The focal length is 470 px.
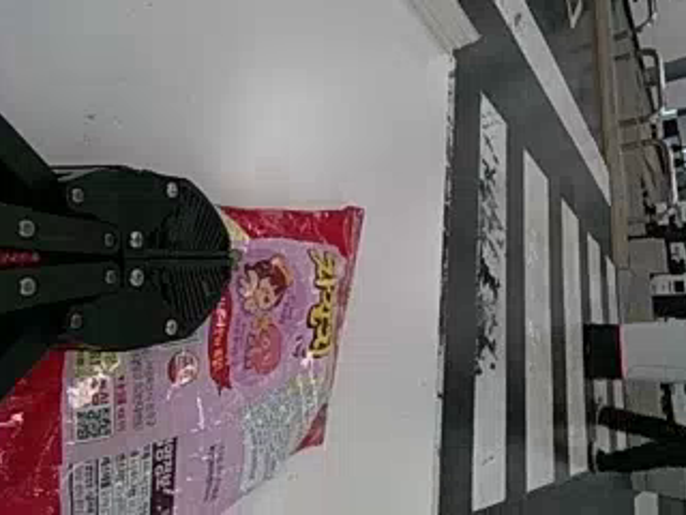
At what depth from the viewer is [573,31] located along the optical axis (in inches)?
202.76

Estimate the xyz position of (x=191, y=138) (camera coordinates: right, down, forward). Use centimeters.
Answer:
(-9.6, -7.6, 30.4)

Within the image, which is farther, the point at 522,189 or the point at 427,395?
the point at 522,189

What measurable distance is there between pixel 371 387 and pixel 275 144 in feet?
0.737

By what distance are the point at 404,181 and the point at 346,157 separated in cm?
9.6

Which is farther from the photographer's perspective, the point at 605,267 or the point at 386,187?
the point at 605,267

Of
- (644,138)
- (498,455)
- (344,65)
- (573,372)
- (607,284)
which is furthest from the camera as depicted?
(644,138)

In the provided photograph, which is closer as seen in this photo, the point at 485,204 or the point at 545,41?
the point at 485,204

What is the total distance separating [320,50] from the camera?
0.416 m

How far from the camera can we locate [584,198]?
4652 mm

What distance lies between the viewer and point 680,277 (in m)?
7.465

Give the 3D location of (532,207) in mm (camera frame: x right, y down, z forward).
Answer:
(1363, -363, 3256)

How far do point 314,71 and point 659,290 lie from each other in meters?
9.072

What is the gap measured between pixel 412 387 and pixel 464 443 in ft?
6.123

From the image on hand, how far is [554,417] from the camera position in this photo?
3.174m

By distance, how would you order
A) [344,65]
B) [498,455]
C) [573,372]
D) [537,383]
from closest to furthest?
1. [344,65]
2. [498,455]
3. [537,383]
4. [573,372]

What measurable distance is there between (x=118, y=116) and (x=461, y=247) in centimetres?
216.9

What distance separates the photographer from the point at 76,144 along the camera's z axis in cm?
25.0

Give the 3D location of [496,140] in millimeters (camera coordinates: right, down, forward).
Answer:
(952, -727, 2826)

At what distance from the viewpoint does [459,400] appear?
6.962 feet

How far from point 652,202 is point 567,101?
5621 mm

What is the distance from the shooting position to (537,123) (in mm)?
3571

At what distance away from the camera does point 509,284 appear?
2.753 meters
